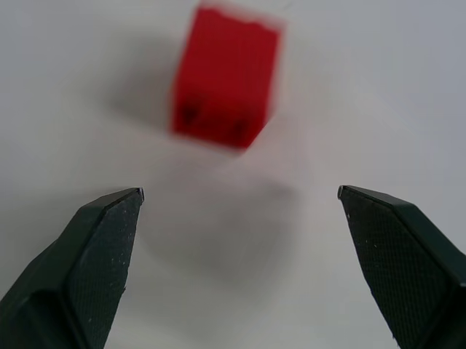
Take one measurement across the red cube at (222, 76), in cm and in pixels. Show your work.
Actual size ≈ 3.4 cm
Edge pixels: (179, 64), (274, 91)
Apparent size = √((274 - 179)² + (91 - 64)²) = 99 px
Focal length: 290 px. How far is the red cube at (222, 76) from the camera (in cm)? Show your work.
Depth = focal length · actual size / apparent size = 290 · 3.4 / 99 = 10.0 cm
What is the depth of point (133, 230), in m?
0.09
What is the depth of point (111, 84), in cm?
12.5
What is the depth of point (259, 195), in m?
0.12
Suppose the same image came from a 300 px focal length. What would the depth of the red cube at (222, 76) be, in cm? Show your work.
Depth = focal length · actual size / apparent size = 300 · 3.4 / 99 = 10.3 cm
